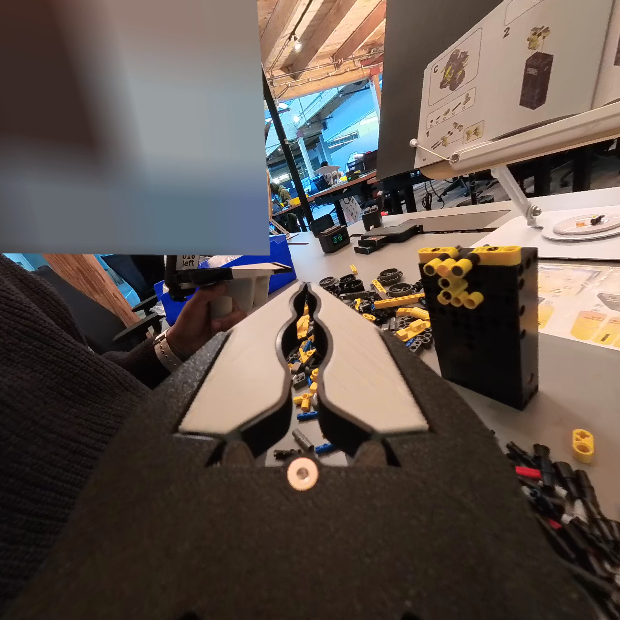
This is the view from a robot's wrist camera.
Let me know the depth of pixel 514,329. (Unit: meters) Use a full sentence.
From the look of it, pixel 514,329 is 0.15 m from the camera.
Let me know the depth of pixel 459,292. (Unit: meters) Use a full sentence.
From the look of it, pixel 459,292 is 0.15 m from the camera.
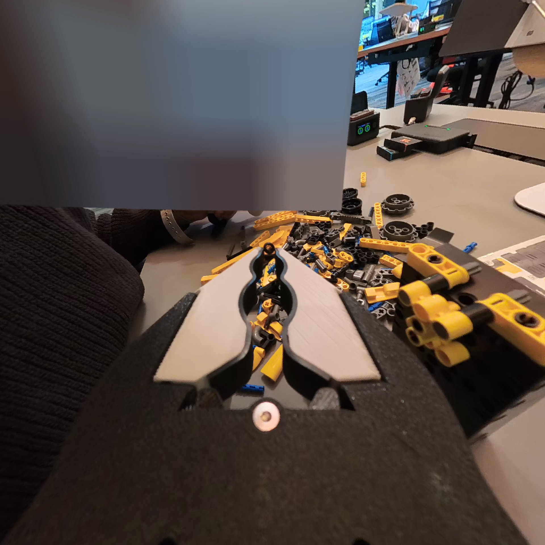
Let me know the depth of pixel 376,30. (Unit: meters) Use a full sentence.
From the look of it, pixel 376,30 is 4.09 m from the camera.
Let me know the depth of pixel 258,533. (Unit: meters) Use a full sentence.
From the look of it, pixel 258,533 is 0.04 m from the camera.
